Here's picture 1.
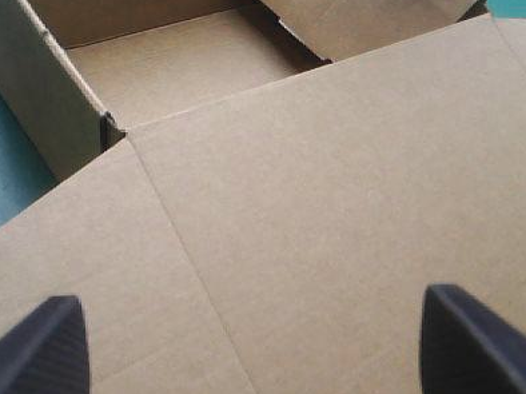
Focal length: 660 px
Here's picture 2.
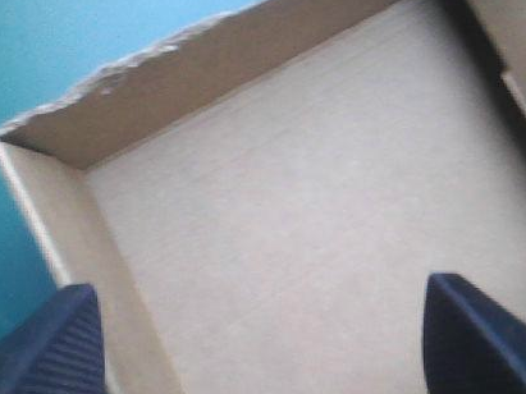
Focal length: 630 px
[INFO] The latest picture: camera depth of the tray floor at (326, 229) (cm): 32.4
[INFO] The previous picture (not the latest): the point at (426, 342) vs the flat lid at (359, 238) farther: flat lid at (359, 238)
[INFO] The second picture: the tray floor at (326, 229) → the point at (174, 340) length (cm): 9.2
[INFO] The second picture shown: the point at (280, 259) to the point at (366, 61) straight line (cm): 11.5
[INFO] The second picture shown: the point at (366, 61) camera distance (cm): 33.5
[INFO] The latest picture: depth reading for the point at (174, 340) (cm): 30.8
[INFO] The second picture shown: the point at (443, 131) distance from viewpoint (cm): 33.7
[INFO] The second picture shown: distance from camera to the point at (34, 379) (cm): 9.0
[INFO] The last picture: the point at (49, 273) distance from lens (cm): 30.7
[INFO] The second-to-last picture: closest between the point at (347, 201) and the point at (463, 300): point at (463, 300)
